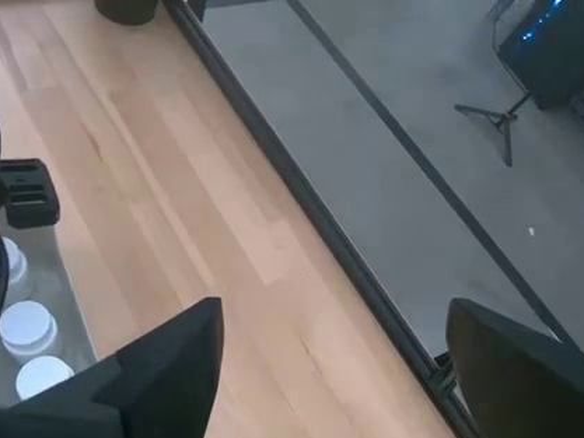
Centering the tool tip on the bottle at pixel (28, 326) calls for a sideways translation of 219 mm left.
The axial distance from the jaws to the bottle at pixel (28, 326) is 219 mm.
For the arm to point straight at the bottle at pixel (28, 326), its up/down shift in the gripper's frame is 128 mm down.
